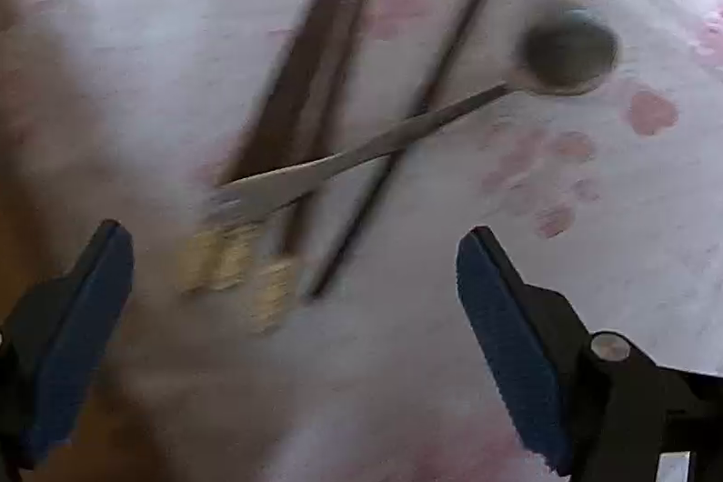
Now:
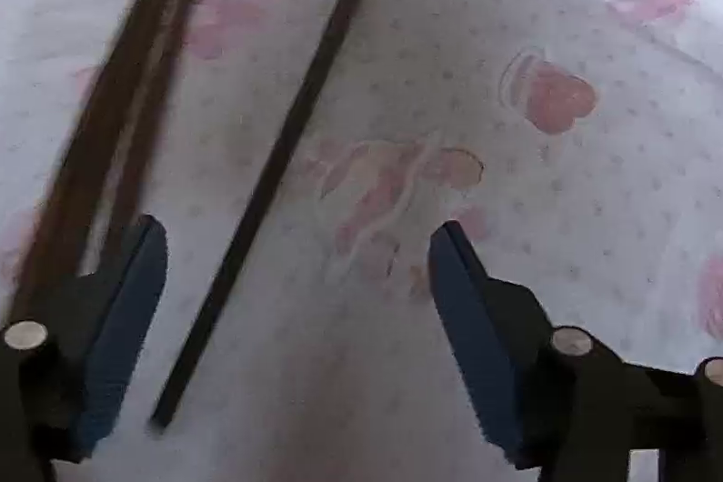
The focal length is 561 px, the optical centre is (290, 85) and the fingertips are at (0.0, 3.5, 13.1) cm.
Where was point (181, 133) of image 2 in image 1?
[364, 90]
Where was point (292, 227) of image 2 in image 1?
[448, 169]
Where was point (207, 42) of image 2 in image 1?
[382, 26]
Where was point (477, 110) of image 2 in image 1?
[590, 109]
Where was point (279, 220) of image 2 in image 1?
[434, 164]
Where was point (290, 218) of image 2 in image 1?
[446, 162]
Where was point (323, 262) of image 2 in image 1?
[473, 197]
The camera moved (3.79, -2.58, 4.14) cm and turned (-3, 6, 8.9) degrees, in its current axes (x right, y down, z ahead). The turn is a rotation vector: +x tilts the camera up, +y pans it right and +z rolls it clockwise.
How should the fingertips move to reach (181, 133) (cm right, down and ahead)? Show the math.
In image 1: (364, 90)
Lens distortion: small
Without the rotation = (364, 90) rotated by (3, -6, -8.9) degrees = (303, 54)
Shift in x = 303 - 181 = 122 px
Pixels from centre = 303 - 290 = 13 px
Depth = (focal length * move right - pixels from centre * move ahead) / shift = (561 * 3.79 - 13 * 4.14) / 122 = (2126.19 - 53.82) / 122 = 2072.37 / 122 = 17.0 cm
Right of the camera = (x - centre x) * depth / focal length = (181 - 290) * 17.0 / 561 = -3.3 cm
Down from the camera = (y - centre y) * depth / focal length = (133 - 85) * 17.0 / 561 = 1.5 cm
Offset = (right, down, depth) - fingertips = (-3.3, 1.5, 17.0) - (0.0, 3.5, 13.1) = (-3.3, -2.0, 3.9) cm
Is that point where the fingertips would close? no
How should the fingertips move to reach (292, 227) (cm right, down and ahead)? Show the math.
In image 1: (448, 169)
Lens distortion: small
Without the rotation = (448, 169) rotated by (3, -6, -8.9) degrees = (394, 117)
Shift in y = 117 - 227 = -110 px
Pixels from centre = 117 - 85 = 32 px
Depth = (focal length * move down - pixels from centre * move ahead) / shift = (561 * (-2.58) - 32 * 4.14) / (-110) = (-1447.38 - 132.48) / (-110) = -1579.86 / (-110) = 14.4 cm
Right of the camera = (x - centre x) * depth / focal length = (292 - 290) * 14.4 / 561 = 0.1 cm
Down from the camera = (y - centre y) * depth / focal length = (227 - 85) * 14.4 / 561 = 3.6 cm
Offset = (right, down, depth) - fingertips = (0.1, 3.6, 14.4) - (0.0, 3.5, 13.1) = (0.1, 0.1, 1.3) cm
Is that point where the fingertips would close? maybe
